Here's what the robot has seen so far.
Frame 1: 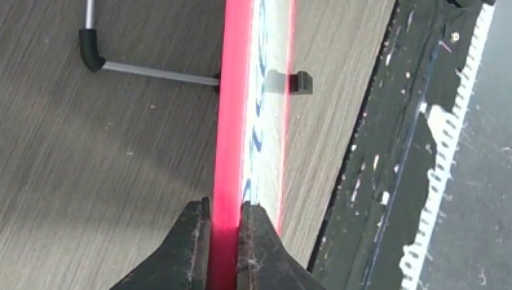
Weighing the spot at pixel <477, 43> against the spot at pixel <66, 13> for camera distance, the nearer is the spot at pixel <66, 13>.
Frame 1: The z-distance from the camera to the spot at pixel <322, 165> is 455 millimetres.
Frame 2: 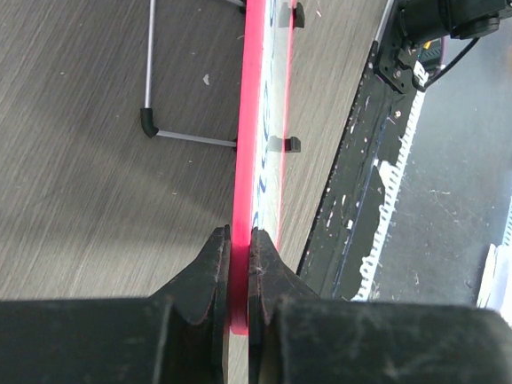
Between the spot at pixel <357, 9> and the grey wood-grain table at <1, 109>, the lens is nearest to the grey wood-grain table at <1, 109>.
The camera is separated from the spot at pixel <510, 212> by 759 millimetres.
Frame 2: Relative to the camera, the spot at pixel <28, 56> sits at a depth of 287 millimetres.
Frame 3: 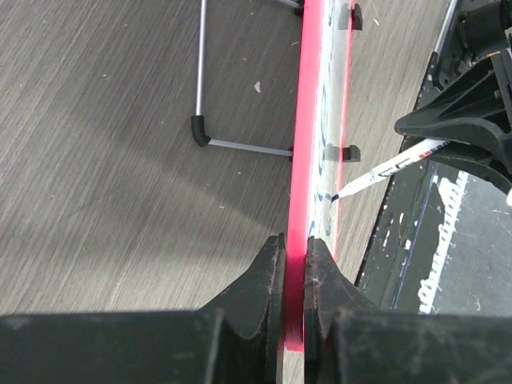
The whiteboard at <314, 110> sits 125 millimetres from the camera.
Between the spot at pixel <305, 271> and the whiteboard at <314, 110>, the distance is 50 millimetres.
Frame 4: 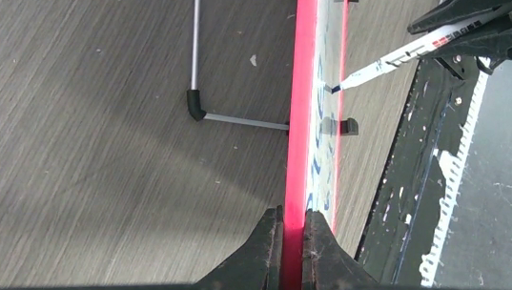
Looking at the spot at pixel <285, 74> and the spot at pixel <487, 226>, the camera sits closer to the spot at pixel <285, 74>.
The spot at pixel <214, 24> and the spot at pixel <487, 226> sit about 451 millimetres from each other.
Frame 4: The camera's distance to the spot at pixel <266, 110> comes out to 386 millimetres.
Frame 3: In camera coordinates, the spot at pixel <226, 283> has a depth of 358 millimetres.
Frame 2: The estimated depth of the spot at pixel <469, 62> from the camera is 666 millimetres.
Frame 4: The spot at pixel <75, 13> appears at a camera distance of 317 millimetres.
